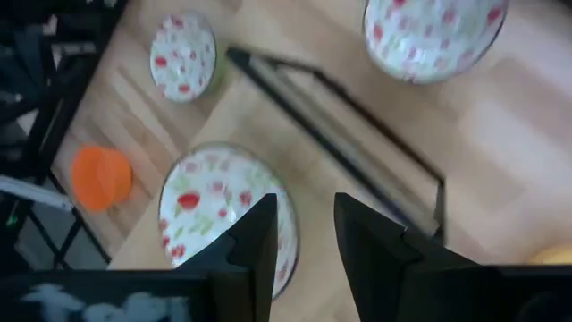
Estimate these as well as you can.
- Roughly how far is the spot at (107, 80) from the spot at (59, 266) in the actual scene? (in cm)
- 244.3 centimeters
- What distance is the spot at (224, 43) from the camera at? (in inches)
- 16.9 inches
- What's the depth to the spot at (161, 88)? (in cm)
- 41.3 centimeters
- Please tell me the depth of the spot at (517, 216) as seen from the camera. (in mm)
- 302 millimeters
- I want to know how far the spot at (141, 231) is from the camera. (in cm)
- 32.6 centimeters
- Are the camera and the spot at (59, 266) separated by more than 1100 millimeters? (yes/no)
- yes
